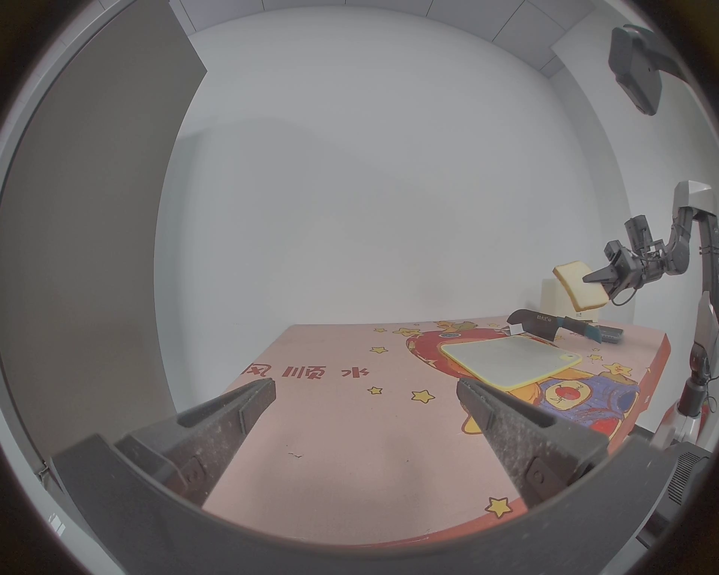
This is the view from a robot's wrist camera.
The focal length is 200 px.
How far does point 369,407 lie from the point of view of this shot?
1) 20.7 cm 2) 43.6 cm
1)
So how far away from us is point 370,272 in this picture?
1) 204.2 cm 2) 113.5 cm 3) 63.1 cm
3)
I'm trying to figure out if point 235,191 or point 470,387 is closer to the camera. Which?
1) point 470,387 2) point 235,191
1)
